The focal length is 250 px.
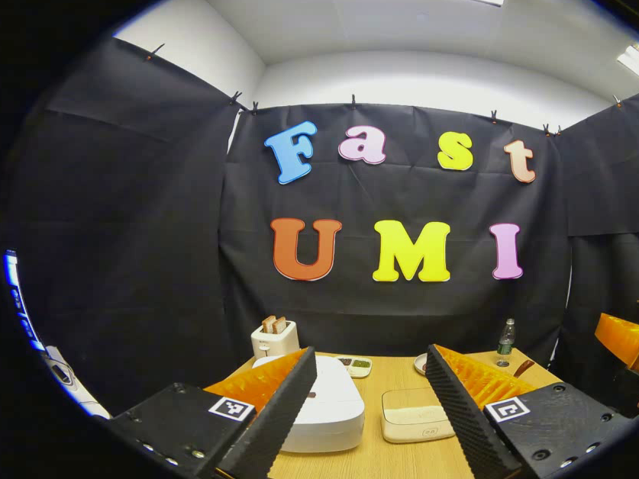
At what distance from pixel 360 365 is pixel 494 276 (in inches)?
27.60

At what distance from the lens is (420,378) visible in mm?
635

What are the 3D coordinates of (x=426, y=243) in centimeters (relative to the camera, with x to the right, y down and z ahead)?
(44.8, 1.9, 95.6)

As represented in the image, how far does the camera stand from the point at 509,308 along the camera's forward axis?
799mm

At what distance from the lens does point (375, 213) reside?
101.8 centimetres

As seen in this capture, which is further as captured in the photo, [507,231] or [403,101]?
[403,101]

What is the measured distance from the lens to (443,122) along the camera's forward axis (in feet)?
3.138

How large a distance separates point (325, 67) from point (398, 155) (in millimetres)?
897

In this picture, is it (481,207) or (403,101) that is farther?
(403,101)

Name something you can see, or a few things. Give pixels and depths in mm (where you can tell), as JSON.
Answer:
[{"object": "bottle", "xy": [505, 340], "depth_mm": 600}, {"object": "white rice cooker", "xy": [323, 413]}, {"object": "small tray", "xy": [355, 364], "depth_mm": 775}, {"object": "toaster", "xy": [275, 337], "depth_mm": 759}]

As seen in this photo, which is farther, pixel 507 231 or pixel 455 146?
pixel 455 146

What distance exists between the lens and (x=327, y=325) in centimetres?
100.9

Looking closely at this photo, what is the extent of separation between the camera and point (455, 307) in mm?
890

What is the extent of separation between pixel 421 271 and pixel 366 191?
460 millimetres

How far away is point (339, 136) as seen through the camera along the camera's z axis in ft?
3.545

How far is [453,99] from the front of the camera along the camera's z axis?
0.975 metres

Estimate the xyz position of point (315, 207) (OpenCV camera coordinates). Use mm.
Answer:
(-20, -163, 1078)

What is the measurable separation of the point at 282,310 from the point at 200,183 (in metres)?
0.735
